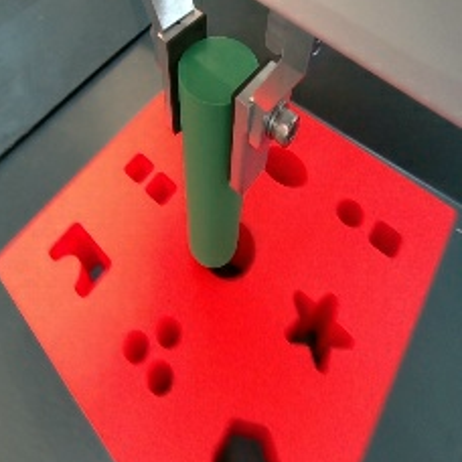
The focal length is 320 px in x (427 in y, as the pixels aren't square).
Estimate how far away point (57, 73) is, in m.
0.347
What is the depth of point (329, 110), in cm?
31.6
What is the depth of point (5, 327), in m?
0.246
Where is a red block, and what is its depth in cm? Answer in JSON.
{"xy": [296, 347], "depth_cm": 17.9}
